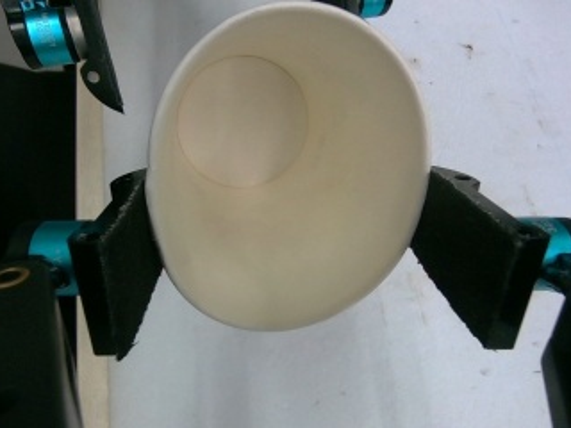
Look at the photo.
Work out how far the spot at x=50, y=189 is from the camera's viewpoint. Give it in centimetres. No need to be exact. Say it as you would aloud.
Thirty-one centimetres
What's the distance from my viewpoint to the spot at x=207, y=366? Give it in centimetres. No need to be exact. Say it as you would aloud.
Eighteen centimetres
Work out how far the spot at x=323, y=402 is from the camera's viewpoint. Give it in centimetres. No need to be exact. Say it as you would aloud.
Nineteen centimetres
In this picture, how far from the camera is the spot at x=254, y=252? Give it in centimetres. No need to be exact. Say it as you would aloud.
Twelve centimetres
